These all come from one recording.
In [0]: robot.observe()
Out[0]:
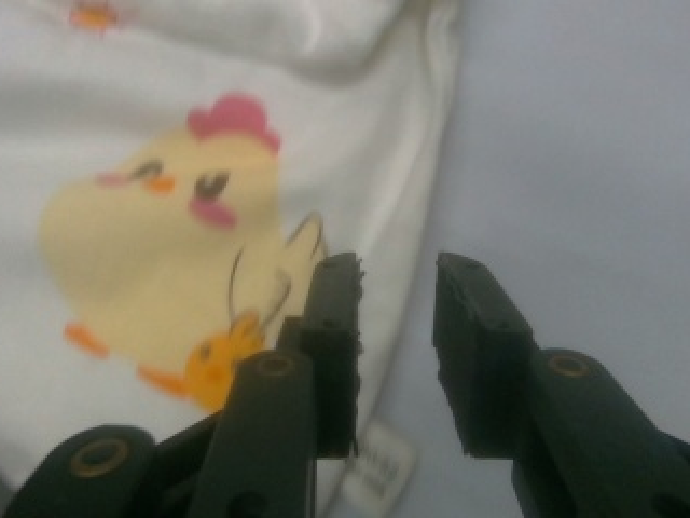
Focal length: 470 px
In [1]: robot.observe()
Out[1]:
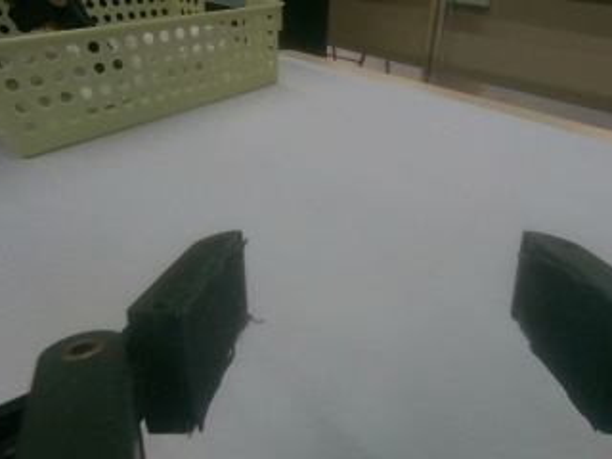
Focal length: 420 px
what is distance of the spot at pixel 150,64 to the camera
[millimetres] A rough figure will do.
366 mm
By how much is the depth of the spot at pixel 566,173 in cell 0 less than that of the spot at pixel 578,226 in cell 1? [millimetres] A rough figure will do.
93 mm
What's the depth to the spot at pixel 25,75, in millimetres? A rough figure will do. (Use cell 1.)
307 mm
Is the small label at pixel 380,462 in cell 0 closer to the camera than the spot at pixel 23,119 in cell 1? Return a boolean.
true
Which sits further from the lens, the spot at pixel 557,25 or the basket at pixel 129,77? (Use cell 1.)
the spot at pixel 557,25
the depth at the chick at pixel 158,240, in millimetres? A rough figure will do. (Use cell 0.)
166 mm
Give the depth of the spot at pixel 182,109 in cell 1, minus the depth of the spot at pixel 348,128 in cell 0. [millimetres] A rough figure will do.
239 mm
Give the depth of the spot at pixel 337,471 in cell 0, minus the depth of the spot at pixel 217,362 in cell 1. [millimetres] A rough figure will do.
71 mm
